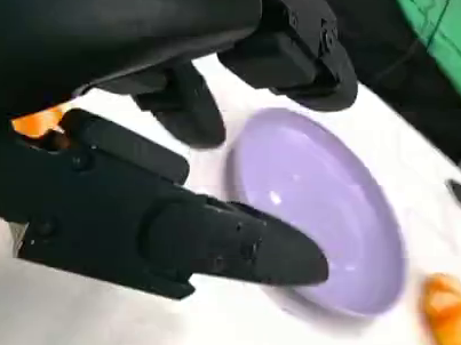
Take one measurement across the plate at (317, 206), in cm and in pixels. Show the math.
True span: about 19.5 cm
Opposite edges: (255, 113), (385, 311)
Span in pixels = sqrt((385 - 255)^2 + (311 - 113)^2) = 237 px
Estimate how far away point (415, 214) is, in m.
0.558
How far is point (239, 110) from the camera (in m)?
0.430
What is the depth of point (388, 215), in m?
0.447
